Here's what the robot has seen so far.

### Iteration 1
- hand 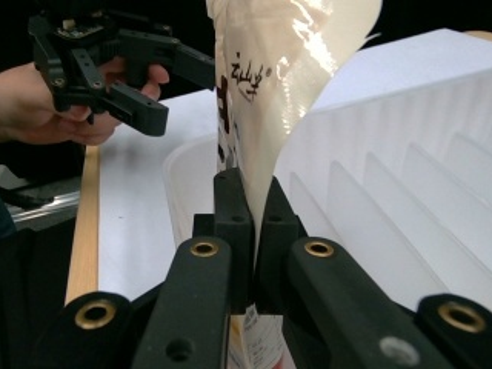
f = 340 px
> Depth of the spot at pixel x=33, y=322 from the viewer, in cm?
27.1 centimeters
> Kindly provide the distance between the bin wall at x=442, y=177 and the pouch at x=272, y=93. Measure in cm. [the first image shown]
15.9 centimeters
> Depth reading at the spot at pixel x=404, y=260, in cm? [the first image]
15.5 centimeters

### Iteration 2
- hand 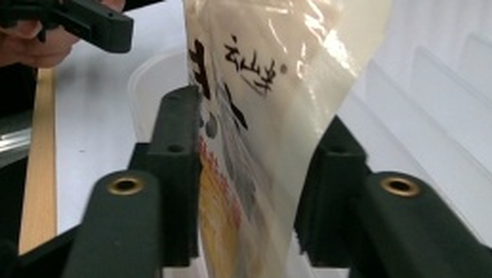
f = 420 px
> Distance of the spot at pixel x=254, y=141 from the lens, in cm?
7.9 centimeters
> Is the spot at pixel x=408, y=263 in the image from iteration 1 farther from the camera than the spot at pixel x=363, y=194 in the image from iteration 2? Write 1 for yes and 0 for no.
1
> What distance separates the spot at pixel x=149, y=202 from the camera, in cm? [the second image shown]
6.6 centimeters
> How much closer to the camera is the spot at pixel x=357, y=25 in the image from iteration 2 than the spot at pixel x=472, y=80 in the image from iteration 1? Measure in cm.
13.4 centimeters
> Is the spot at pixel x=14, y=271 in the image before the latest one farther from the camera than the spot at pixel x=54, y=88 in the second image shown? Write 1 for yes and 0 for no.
0
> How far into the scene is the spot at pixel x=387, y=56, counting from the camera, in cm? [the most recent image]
21.5 centimeters
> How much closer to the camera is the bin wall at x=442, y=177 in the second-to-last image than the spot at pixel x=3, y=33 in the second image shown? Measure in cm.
6.8 centimeters
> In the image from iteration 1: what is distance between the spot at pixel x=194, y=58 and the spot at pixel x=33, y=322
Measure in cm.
26.1 centimeters
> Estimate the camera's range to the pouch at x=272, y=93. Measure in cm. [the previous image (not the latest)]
7.3 centimeters
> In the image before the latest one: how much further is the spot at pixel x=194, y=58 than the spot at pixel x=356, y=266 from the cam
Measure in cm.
18.9 centimeters
